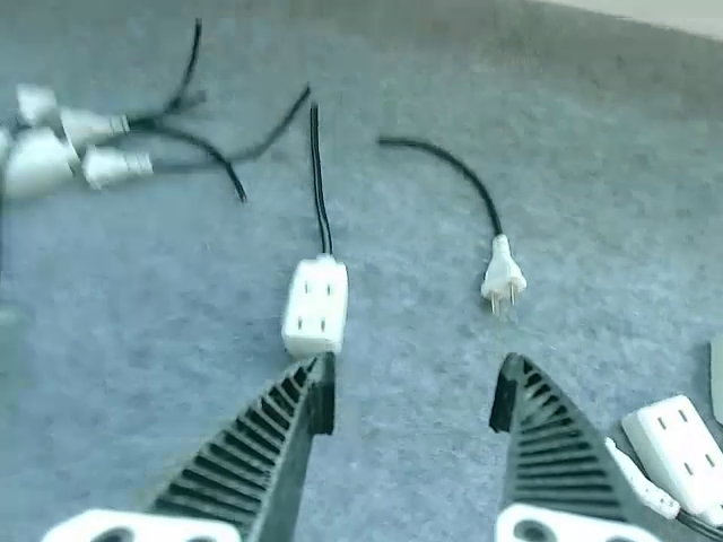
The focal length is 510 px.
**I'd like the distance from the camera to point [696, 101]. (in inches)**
That's 15.0 inches.

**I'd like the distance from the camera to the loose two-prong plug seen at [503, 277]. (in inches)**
That's 10.9 inches.

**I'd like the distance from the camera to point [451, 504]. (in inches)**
That's 9.5 inches.

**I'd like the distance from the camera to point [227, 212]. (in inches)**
That's 12.4 inches.

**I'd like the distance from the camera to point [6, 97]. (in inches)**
That's 13.9 inches.

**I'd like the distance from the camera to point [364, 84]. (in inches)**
That's 14.8 inches.

